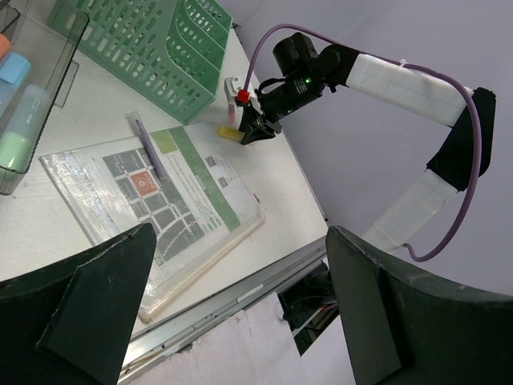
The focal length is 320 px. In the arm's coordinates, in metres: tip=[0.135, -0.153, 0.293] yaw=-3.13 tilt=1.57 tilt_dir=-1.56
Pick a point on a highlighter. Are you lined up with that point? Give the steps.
Highlighter: at (18, 139)
Spot straight below the gripper: (38, 338)
Gap right in the picture ~ -0.101 m
Gap up in the picture ~ 0.126 m
Picture right, in the arm's axes = (cos(yaw), sin(yaw)) = (cos(-3.13), sin(-3.13)) = (-1.000, -0.012)
Picture up, in the arm's axes = (-sin(yaw), cos(yaw)) = (0.012, -1.000)
Move = gap right * picture right + gap up * picture up = -0.101 * (-1.000, -0.012) + 0.126 * (0.012, -1.000) = (0.103, -0.125) m
New position = tip + move = (0.135, -0.153) + (0.103, -0.125) = (0.238, -0.278) m
Distance to move = sqrt(0.103**2 + (-0.125)**2) = 0.162 m
Lined up (within 0.02 m)? 0.162 >= 0.02, so no
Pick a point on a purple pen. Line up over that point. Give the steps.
Purple pen: at (134, 119)
Spot straight below the gripper: (38, 338)
Gap right in the picture ~ 0.006 m
Gap up in the picture ~ 0.332 m
Picture right, in the arm's axes = (cos(yaw), sin(yaw)) = (cos(-3.13), sin(-3.13)) = (-1.000, -0.012)
Picture up, in the arm's axes = (-sin(yaw), cos(yaw)) = (0.012, -1.000)
Move = gap right * picture right + gap up * picture up = 0.006 * (-1.000, -0.012) + 0.332 * (0.012, -1.000) = (-0.002, -0.332) m
New position = tip + move = (0.135, -0.153) + (-0.002, -0.332) = (0.133, -0.485) m
Distance to move = sqrt((-0.002)**2 + (-0.332)**2) = 0.332 m
Lined up before the move (within 0.02 m)? 0.332 >= 0.02, so no
